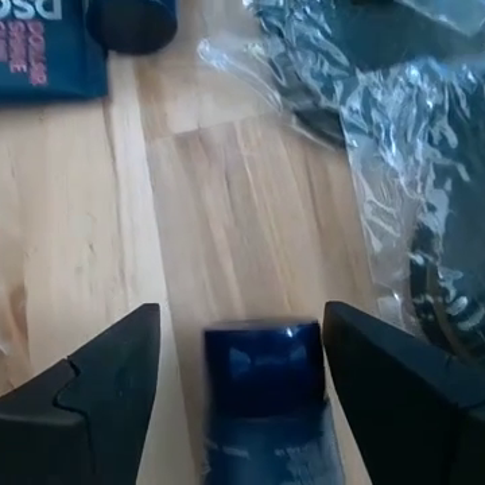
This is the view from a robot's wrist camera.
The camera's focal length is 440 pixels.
Input: What three-part shift, in the hand's frame, reaches the blue tube at (266, 391)? No need to be exact.
Output: Right: 0 centimetres, down: 0 centimetres, back: 2 centimetres
